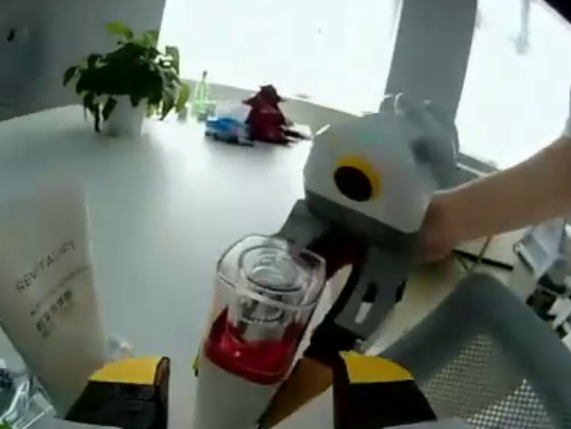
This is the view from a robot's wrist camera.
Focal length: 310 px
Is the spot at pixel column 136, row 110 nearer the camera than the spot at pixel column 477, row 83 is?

yes

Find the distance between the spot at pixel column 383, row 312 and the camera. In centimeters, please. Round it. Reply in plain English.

From the lens, the spot at pixel column 383, row 312 is about 16 centimetres away.

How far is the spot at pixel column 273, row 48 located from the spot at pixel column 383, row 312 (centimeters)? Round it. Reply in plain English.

Going straight from the spot at pixel column 273, row 48 to the spot at pixel column 383, row 312 covers 236 centimetres.

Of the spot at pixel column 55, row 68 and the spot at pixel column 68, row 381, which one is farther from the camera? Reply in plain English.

Looking at the spot at pixel column 68, row 381 and the spot at pixel column 55, row 68, the one further back is the spot at pixel column 55, row 68.

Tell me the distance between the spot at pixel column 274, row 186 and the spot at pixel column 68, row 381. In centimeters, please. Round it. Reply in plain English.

From the spot at pixel column 274, row 186 to the spot at pixel column 68, row 381 it is 62 centimetres.

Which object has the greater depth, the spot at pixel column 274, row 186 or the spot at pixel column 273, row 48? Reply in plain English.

Of the spot at pixel column 274, row 186 and the spot at pixel column 273, row 48, the one with the larger depth is the spot at pixel column 273, row 48.

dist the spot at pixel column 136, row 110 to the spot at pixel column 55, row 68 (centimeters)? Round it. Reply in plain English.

Measured in 3D, the distance from the spot at pixel column 136, row 110 to the spot at pixel column 55, row 68 is 228 centimetres.

